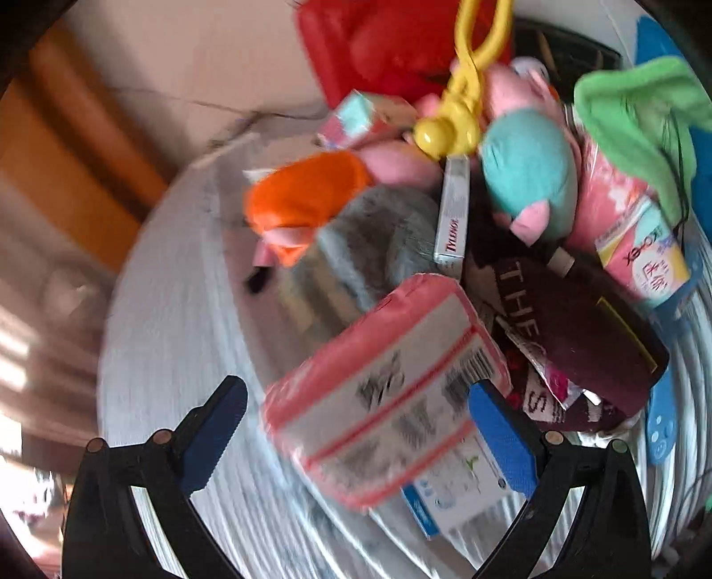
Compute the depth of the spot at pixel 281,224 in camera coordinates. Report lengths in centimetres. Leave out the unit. 18.8
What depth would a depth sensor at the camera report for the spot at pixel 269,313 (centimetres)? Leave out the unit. 24.7
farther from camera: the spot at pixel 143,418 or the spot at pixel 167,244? spot at pixel 167,244
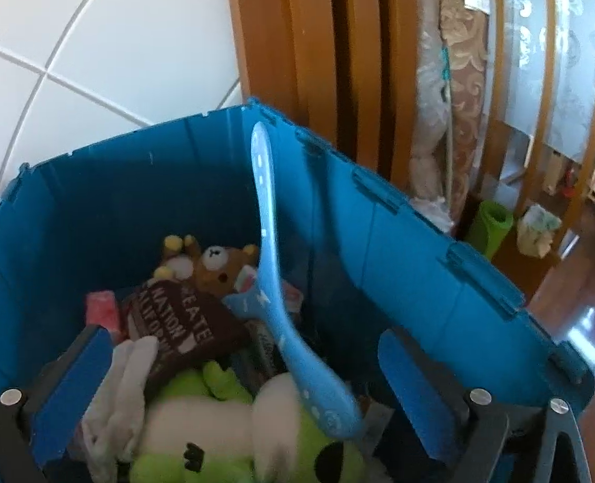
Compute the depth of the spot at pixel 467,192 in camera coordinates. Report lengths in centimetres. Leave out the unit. 108.2
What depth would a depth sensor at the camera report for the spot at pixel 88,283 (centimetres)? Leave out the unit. 47.3
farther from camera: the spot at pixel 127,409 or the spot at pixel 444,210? spot at pixel 444,210
